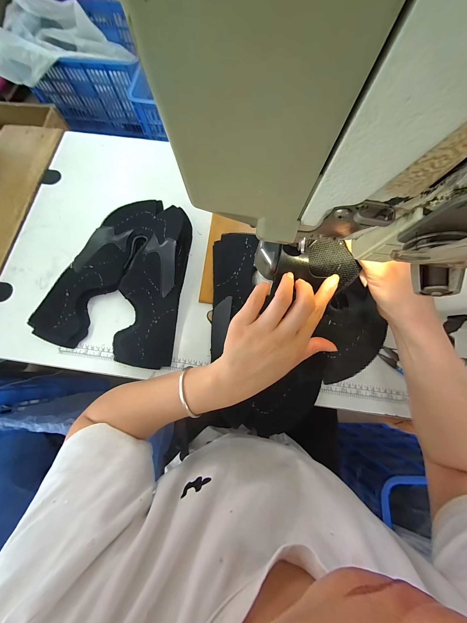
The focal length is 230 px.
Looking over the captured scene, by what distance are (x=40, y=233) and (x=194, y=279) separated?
36.2 cm

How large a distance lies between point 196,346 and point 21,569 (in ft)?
1.00

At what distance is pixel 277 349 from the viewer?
236mm

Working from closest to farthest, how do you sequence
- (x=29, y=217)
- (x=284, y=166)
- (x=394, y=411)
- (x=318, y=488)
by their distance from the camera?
(x=284, y=166), (x=318, y=488), (x=394, y=411), (x=29, y=217)

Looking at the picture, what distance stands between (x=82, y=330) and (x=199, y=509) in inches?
14.25

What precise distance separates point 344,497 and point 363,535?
3.7 cm

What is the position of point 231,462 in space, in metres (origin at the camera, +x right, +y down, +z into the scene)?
(-0.003, 0.186, 0.289)

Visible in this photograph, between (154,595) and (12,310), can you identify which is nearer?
(154,595)

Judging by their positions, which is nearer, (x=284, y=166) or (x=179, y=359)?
(x=284, y=166)

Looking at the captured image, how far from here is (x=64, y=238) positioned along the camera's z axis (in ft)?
1.63

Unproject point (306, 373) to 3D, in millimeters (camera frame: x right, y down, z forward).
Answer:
(121, 103, 387)

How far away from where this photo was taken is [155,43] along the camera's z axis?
62 millimetres

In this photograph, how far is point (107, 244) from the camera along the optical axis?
17.77 inches

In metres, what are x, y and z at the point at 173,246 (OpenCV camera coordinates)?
(-0.110, -0.120, 0.418)

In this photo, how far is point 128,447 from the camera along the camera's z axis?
0.892ft

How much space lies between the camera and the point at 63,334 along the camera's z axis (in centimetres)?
43.1

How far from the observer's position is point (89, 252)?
0.45 meters

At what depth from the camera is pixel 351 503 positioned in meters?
0.26

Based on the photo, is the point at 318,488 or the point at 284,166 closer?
the point at 284,166

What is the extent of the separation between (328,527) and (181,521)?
0.15m

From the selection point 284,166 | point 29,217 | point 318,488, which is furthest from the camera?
point 29,217

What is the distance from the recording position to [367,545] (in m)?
0.22

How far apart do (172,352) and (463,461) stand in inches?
16.68
